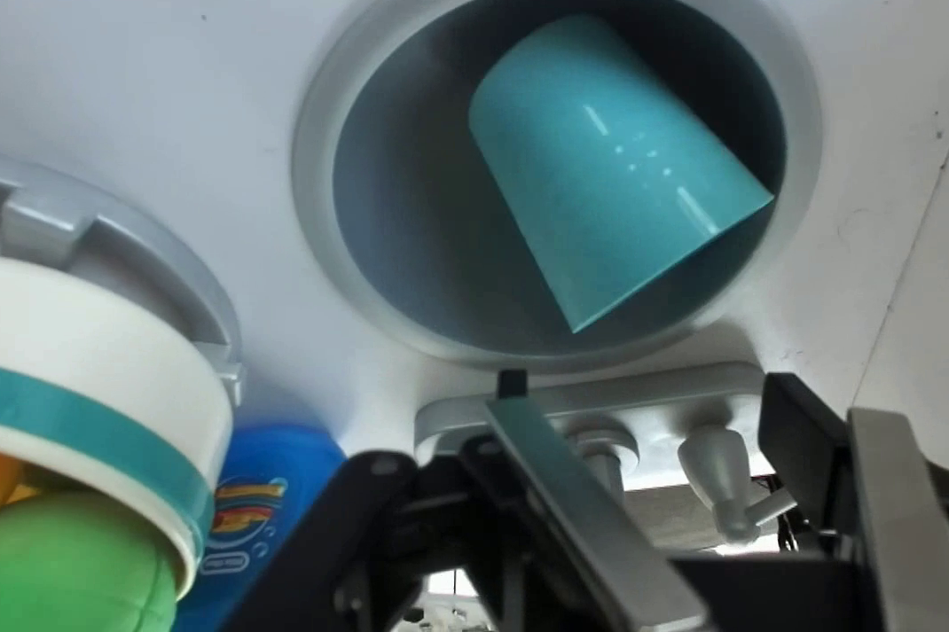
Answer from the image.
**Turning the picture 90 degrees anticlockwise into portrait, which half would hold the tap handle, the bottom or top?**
top

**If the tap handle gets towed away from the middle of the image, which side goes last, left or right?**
left

